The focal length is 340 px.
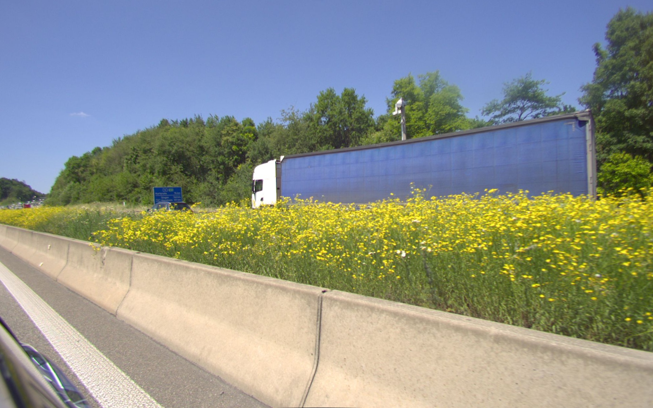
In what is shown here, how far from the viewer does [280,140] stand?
51497mm

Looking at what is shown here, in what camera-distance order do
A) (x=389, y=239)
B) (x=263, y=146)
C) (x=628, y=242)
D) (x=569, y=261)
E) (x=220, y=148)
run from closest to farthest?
(x=628, y=242)
(x=569, y=261)
(x=389, y=239)
(x=263, y=146)
(x=220, y=148)

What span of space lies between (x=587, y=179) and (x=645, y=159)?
4.30ft

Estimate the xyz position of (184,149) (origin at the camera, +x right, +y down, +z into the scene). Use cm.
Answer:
(-2782, -1047, 6891)

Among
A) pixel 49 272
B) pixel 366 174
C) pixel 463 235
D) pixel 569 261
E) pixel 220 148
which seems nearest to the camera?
pixel 569 261

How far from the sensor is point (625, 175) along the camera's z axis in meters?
9.45

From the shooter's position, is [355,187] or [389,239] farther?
[355,187]

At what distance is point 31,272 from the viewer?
26.4 ft

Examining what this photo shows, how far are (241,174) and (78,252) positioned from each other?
52197 millimetres

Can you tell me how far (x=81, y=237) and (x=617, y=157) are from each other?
46.7 feet

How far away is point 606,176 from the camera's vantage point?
9.72 metres

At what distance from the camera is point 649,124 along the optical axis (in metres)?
9.12

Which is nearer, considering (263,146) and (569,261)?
(569,261)

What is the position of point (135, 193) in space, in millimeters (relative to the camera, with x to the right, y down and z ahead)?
(-39224, -1993, 71692)

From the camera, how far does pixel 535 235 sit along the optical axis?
231 cm

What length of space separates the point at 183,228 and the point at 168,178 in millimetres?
69734

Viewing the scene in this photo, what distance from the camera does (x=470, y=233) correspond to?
260 centimetres

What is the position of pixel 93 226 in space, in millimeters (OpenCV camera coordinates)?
(-5321, 539, 7898)

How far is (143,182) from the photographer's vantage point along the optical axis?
7763cm

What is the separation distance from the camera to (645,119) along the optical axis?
9.18 m

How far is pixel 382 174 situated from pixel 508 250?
12573mm

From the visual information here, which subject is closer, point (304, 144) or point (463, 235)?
point (463, 235)

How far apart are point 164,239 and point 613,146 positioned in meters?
11.7
